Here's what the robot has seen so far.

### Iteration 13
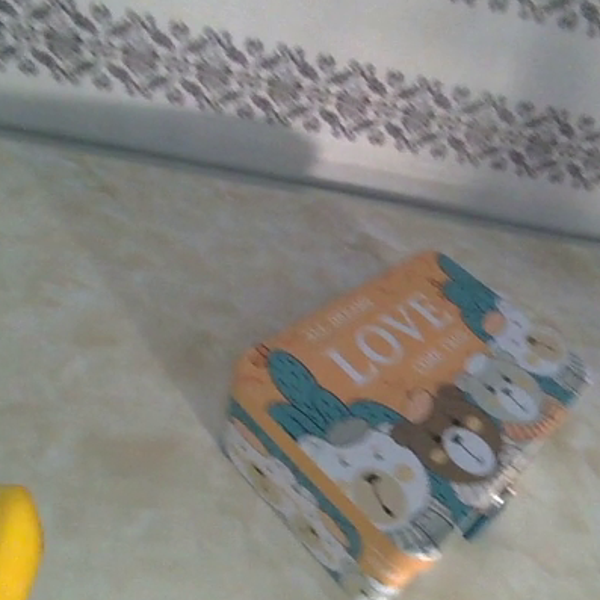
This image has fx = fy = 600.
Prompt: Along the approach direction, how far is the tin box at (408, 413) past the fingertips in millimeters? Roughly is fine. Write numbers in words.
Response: one hundred seventy millimetres


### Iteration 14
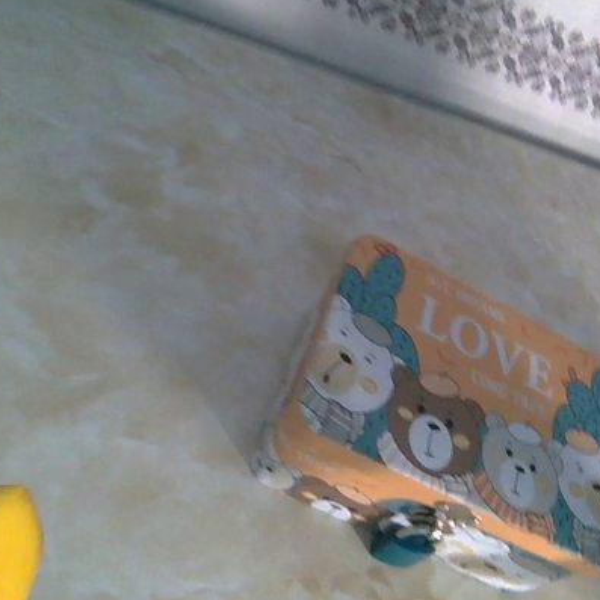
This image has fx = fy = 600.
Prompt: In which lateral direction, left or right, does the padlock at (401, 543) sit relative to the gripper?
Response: right


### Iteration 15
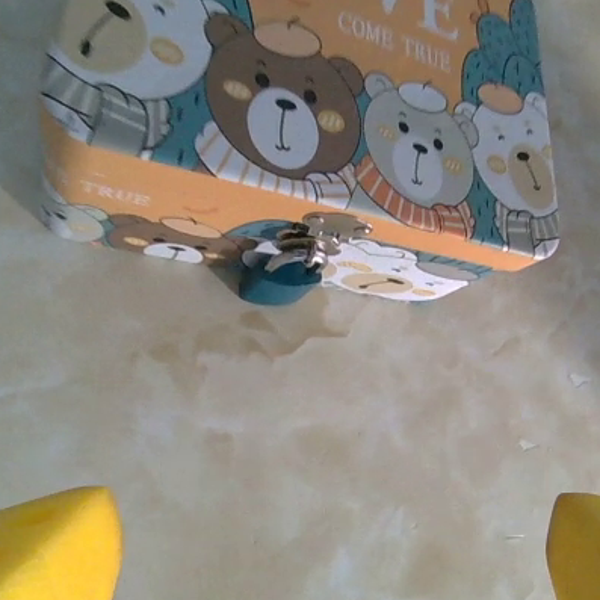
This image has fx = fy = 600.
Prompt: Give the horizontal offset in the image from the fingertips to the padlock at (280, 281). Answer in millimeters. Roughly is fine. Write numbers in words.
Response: left: twenty millimetres


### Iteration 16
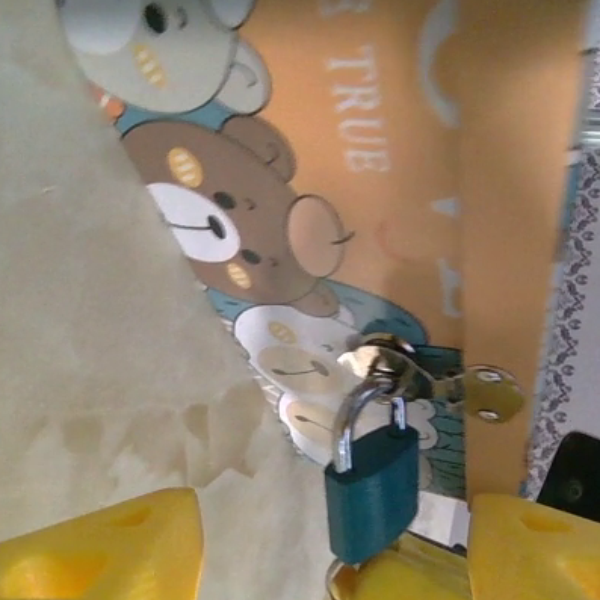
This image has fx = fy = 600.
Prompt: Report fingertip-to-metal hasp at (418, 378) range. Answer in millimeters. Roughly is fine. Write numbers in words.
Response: thirty-five millimetres


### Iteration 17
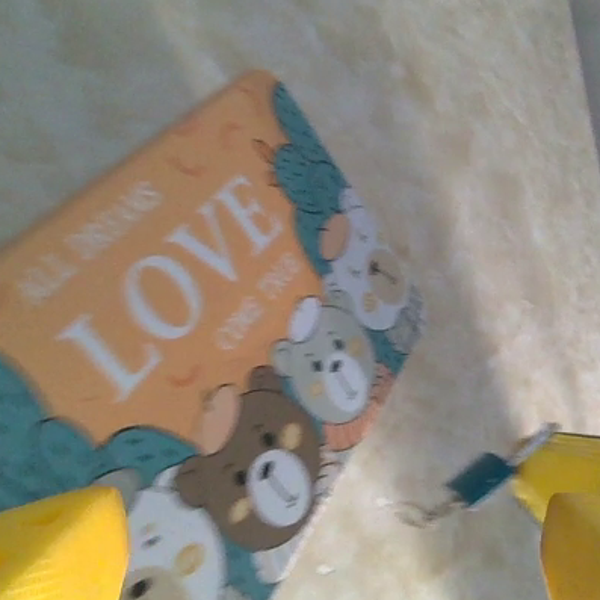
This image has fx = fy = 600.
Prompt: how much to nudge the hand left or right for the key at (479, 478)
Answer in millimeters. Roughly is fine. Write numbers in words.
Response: right: fifty-nine millimetres

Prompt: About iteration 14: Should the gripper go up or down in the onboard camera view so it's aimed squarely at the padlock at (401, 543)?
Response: down

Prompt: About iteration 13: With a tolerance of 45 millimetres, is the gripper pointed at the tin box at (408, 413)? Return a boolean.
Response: false

